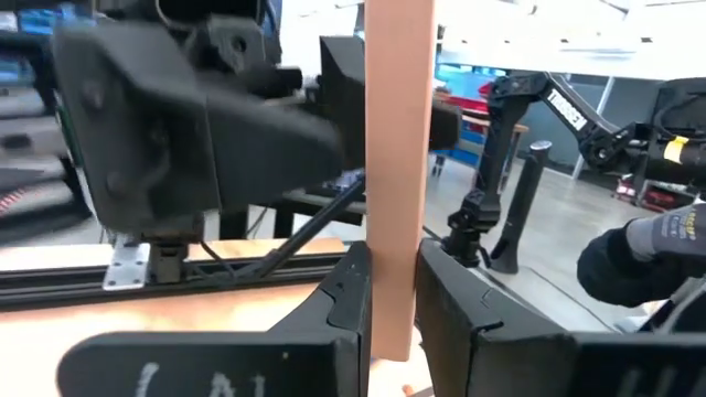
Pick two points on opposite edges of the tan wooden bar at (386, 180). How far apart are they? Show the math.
Physical span: about 1.5 cm
Edge pixels: (366, 180), (425, 180)
Apparent span = 425 - 366 = 59 px
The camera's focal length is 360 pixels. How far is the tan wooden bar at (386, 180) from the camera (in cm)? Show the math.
Distance = focal length * physical span / apparent span = 360 * 1.5 / 59 = 9.2 cm
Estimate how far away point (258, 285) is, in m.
0.606
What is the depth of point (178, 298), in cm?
54.5
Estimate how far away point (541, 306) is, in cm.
241.1
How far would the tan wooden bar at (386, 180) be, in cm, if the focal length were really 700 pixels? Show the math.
Distance = focal length * physical span / apparent span = 700 * 1.5 / 59 = 17.8 cm
